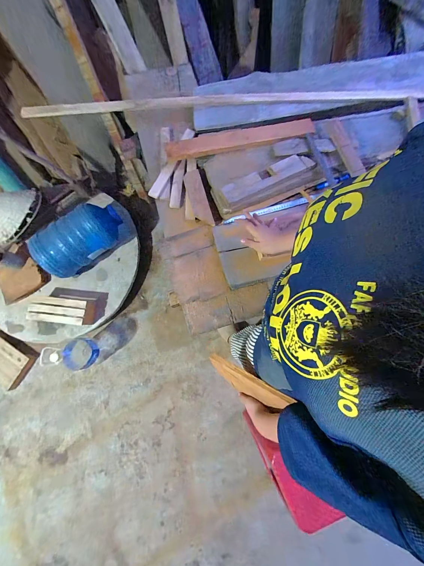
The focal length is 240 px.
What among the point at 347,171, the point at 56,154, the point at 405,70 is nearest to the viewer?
the point at 347,171

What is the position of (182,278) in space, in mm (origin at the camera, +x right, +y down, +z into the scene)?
(-96, -14, 784)

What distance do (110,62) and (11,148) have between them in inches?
28.45

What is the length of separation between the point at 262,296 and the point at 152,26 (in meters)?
1.320

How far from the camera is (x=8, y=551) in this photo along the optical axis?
4.078 ft

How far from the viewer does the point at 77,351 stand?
1240 mm

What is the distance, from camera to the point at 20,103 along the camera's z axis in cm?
124.4

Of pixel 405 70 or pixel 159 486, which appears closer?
pixel 405 70

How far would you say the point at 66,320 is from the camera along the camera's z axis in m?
1.283

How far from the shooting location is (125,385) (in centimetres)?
138.4

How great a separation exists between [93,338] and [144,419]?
55.0cm

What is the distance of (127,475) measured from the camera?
4.233 ft

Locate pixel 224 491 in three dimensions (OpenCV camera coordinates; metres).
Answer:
(0.066, 1.088, 1.253)

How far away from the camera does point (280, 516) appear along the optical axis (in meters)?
1.320

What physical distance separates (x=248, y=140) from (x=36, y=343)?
1505mm

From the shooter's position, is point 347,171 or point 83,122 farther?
point 83,122

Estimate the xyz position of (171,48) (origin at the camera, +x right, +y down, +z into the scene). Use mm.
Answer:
(-207, -1207, 1234)

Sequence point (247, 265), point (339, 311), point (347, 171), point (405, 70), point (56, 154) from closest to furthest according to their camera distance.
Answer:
point (339, 311) → point (247, 265) → point (347, 171) → point (405, 70) → point (56, 154)

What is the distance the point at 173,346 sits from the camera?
1440 mm

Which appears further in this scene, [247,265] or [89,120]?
[89,120]

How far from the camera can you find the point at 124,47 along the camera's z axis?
100.4cm

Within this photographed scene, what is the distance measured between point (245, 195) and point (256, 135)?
10.33 inches

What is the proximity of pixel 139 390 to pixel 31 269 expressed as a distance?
93.4 cm
